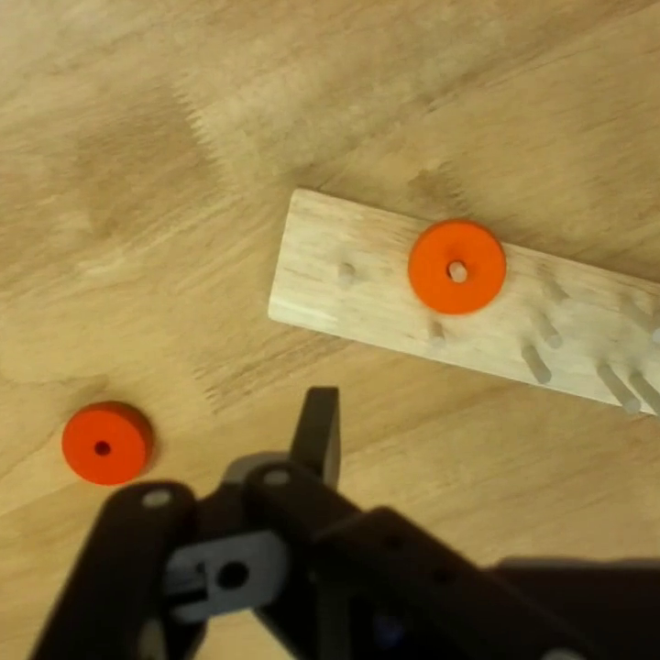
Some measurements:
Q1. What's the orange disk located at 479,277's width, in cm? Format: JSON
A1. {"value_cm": 3.9}

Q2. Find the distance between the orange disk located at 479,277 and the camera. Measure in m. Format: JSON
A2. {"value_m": 0.264}

